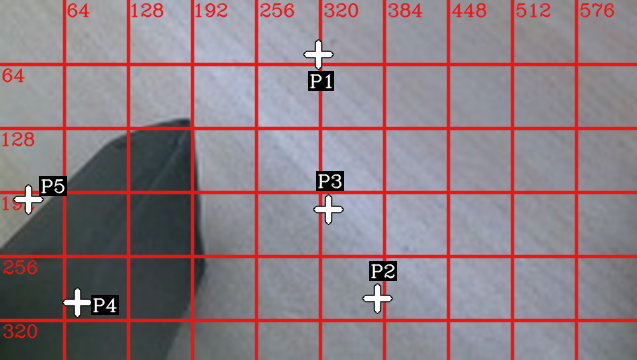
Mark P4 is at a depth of 6.5 centimeters.
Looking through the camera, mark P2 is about 10.5 centimeters away.
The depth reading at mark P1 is 12.1 centimeters.
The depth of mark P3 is 11.1 centimeters.
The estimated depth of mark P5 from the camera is 11.6 centimeters.
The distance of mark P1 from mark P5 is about 5.1 centimeters.
